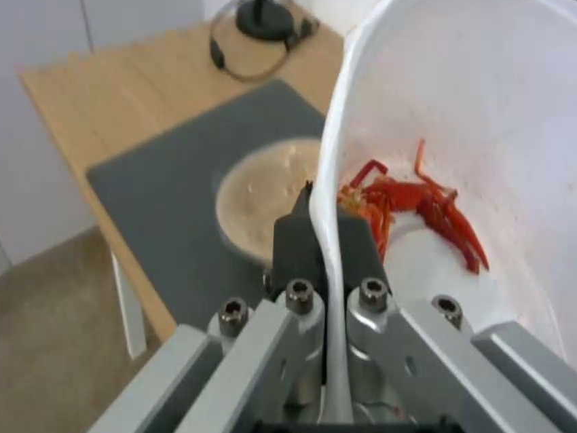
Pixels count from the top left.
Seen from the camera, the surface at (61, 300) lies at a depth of 107.6cm.
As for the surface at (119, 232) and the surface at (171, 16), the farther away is the surface at (171, 16).
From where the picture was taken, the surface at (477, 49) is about 19.6cm away.
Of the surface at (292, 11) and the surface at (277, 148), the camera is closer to the surface at (277, 148).
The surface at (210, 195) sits 47.8cm from the camera.
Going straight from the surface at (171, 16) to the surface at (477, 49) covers 118.4cm.
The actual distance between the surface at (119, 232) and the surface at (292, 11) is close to 68.7cm.
